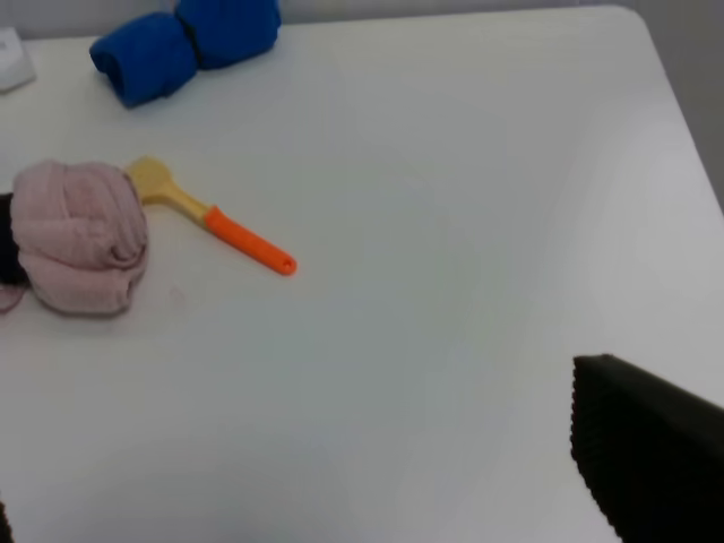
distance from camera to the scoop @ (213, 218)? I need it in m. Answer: Approximately 0.439 m.
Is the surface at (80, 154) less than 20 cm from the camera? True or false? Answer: False.
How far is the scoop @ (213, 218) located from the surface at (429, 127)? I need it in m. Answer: Approximately 0.180 m.
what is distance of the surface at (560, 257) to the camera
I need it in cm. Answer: Approximately 43.6 cm.
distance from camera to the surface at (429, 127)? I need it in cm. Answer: Approximately 51.6 cm.
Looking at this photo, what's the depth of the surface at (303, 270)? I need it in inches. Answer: Approximately 16.9 in.
